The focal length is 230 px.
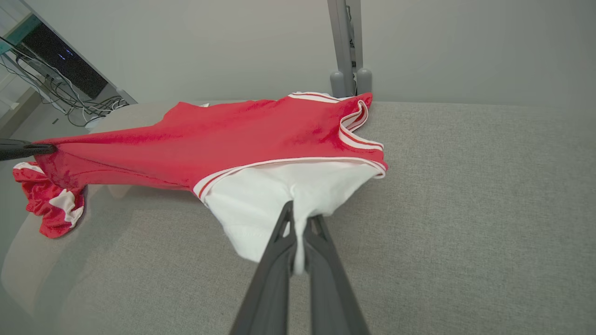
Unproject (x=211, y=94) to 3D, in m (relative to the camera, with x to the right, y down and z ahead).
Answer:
(-0.321, -0.276, 0.880)

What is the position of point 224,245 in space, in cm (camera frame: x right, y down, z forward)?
(-9.0, 10.3, 29.4)

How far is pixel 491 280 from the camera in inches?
8.31

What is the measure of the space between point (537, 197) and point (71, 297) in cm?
64.3

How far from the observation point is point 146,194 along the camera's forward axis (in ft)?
1.254

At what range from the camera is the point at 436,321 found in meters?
0.206

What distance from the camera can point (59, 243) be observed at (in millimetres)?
394

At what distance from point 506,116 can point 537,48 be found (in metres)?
0.280

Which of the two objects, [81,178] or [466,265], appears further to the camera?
[81,178]

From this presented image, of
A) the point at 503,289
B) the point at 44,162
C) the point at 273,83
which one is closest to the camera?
the point at 503,289

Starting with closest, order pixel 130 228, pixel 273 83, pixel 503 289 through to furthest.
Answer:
pixel 503 289
pixel 130 228
pixel 273 83

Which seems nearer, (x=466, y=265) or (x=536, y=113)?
(x=466, y=265)

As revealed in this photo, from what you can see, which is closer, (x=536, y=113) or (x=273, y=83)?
(x=536, y=113)

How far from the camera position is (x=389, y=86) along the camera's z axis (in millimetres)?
638

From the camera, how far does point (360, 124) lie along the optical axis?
0.351 meters

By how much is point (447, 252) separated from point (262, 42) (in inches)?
24.56

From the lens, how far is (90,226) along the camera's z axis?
15.18 inches

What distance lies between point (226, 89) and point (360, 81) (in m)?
0.476

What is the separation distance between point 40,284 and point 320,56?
74.8 cm

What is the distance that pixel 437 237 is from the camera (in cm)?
24.1

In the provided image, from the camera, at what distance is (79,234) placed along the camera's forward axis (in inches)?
15.22

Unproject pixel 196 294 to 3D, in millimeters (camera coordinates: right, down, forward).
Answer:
(-119, 156, 275)

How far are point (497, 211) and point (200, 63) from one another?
832 mm
